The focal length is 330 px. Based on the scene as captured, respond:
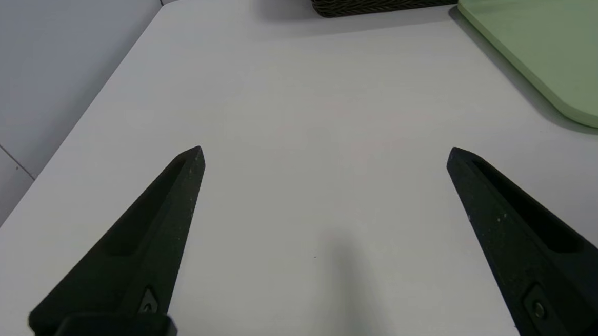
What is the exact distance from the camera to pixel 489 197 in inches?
3.73

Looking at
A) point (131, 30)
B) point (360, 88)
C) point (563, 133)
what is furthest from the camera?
point (131, 30)

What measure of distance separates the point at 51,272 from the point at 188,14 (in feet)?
1.403

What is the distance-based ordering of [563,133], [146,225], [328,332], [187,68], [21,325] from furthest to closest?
1. [187,68]
2. [563,133]
3. [21,325]
4. [328,332]
5. [146,225]

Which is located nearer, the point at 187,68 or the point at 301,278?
the point at 301,278

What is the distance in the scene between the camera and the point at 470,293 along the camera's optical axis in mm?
169

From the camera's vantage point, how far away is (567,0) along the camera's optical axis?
0.386m

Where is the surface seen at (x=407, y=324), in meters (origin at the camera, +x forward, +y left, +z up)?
(0.163, -0.054, -0.077)

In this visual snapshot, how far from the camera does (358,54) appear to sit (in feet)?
1.172

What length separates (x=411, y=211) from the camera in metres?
0.209

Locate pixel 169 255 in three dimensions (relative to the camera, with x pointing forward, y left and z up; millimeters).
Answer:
(86, 34, -23)

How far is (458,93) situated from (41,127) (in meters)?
0.381

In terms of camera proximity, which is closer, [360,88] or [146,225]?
[146,225]

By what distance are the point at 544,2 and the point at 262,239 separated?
43.9cm

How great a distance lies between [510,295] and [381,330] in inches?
3.55

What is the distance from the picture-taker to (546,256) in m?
0.072

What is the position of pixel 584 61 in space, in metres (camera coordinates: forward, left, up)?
(0.297, -0.262, 0.098)

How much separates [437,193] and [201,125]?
20.5cm

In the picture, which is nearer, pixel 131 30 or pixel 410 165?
pixel 410 165

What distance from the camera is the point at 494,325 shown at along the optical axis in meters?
0.157

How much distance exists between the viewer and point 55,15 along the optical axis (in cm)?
33.3

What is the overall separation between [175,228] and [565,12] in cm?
47.5

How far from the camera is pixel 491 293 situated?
0.168 m
